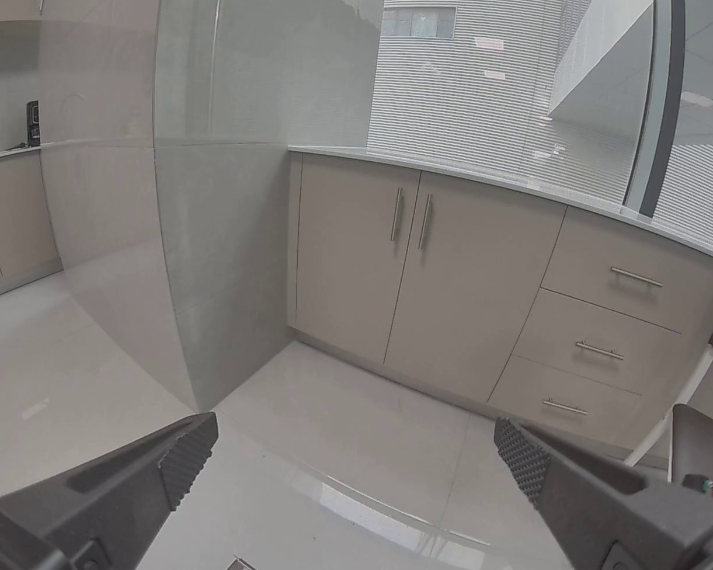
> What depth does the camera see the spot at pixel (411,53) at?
107.1 centimetres
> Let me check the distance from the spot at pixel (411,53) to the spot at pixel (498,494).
165.3 centimetres
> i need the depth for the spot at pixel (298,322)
115.2 centimetres
